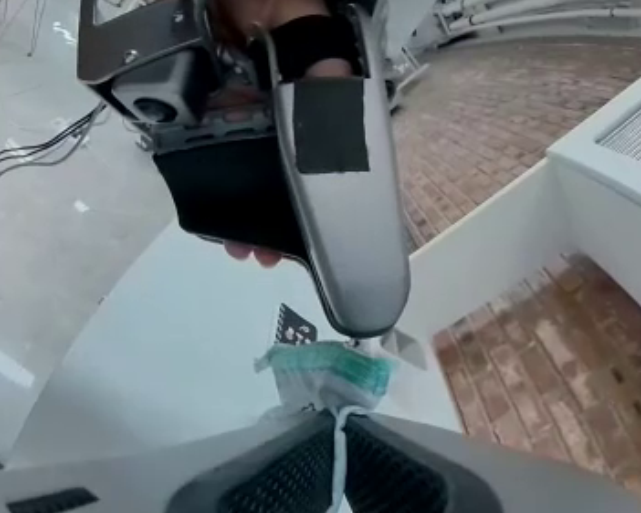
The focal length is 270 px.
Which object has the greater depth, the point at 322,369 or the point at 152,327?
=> point at 152,327
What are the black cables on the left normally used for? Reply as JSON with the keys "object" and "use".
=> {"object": "black cables", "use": "carrying power or data"}
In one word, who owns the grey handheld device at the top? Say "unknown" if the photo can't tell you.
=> Unknown
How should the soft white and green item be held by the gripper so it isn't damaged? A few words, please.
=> Gently, without pulling or tearing.
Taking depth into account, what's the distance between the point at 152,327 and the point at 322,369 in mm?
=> 227
